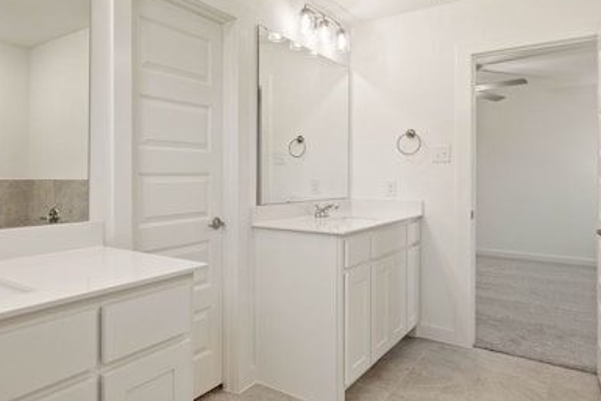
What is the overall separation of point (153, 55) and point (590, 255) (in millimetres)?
5997

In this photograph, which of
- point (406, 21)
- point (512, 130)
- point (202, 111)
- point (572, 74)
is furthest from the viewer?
point (512, 130)

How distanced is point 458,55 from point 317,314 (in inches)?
82.0

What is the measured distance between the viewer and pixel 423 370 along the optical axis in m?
2.85

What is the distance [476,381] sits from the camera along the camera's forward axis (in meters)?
2.75

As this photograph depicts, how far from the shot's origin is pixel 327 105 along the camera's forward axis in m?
3.35

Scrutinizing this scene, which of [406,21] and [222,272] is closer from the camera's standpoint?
[222,272]

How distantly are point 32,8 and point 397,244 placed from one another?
7.73 feet

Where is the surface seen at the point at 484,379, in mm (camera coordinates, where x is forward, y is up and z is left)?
(2774, -1011, -1010)

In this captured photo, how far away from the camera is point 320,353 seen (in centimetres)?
231

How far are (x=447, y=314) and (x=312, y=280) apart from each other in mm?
1449

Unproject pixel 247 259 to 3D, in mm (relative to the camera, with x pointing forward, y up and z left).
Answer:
(2462, -325, 305)

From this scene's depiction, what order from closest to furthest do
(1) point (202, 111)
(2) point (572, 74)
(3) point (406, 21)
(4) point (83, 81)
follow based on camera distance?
(4) point (83, 81) < (1) point (202, 111) < (3) point (406, 21) < (2) point (572, 74)

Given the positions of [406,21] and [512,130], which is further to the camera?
[512,130]

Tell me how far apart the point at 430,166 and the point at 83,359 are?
2.79 meters

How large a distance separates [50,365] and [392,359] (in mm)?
2420

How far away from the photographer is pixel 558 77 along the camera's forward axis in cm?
573

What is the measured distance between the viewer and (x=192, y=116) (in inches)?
85.9

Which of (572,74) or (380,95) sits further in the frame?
(572,74)

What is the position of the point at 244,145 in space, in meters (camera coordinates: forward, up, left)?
(2.40, 0.30, 0.31)

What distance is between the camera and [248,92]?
2.44 meters

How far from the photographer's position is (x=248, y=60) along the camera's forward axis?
2.45m

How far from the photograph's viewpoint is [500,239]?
6683mm
